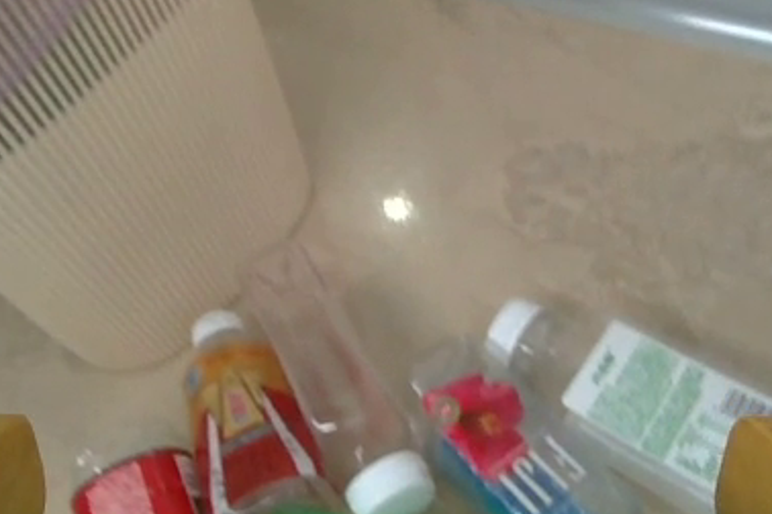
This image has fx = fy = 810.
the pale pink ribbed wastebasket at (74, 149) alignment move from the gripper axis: left 14.0 centimeters, down 8.7 centimeters
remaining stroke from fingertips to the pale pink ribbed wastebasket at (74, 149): 26.0 centimeters
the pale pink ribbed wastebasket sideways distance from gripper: left 14.0 centimeters
